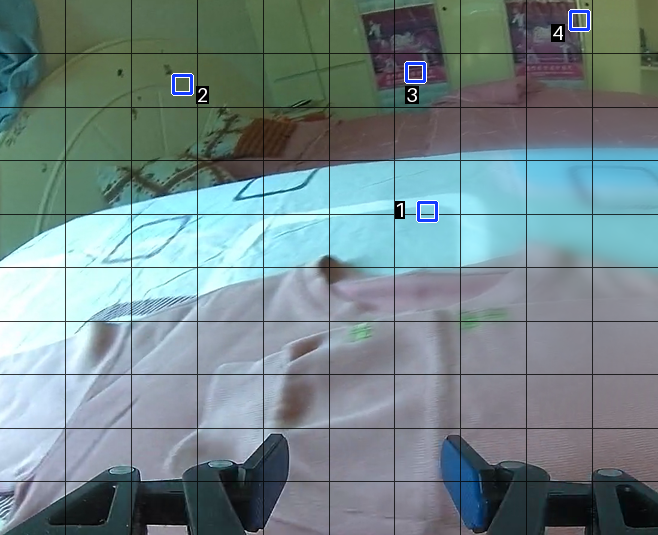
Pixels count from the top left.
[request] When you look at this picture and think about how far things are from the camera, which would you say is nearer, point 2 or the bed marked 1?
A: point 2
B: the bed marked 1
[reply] B
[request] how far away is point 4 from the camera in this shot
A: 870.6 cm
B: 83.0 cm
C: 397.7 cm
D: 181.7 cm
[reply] D
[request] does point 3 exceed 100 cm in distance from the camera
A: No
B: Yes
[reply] B
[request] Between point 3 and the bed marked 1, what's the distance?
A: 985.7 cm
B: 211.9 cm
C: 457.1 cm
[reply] B
